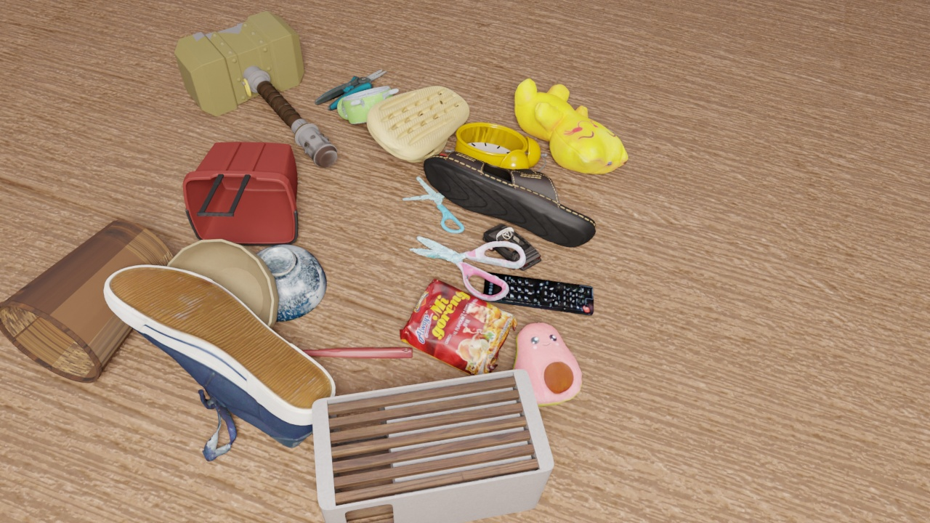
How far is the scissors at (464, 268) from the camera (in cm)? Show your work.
Edge pixels: (410, 250), (525, 256)
True span across the view: about 16.1 cm
Apparent span = sqrt((525 - 410)^2 + (256 - 250)^2) = 115 px
Focal length: about 670 px
Distance = focal length * true span / apparent span = 670 * 16.1 / 115 = 93.8 cm
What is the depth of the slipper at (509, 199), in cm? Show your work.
Edge pixels: (424, 161), (595, 226)
True span across the view: about 26.4 cm
Apparent span = sqrt((595 - 424)^2 + (226 - 161)^2) = 183 px
Distance = focal length * true span / apparent span = 670 * 26.4 / 183 = 96.7 cm
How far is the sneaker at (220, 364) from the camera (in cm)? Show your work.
Edge pixels: (114, 273), (311, 433)
True span across the view: about 29.1 cm
Apparent span = sqrt((311 - 114)^2 + (433 - 273)^2) = 254 px
Distance = focal length * true span / apparent span = 670 * 29.1 / 254 = 76.8 cm
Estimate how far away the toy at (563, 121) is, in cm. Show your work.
Edge pixels: (520, 83), (611, 171)
True span across the view: about 20.4 cm
Apparent span = sqrt((611 - 520)^2 + (171 - 83)^2) = 127 px
Distance = focal length * true span / apparent span = 670 * 20.4 / 127 = 107.6 cm
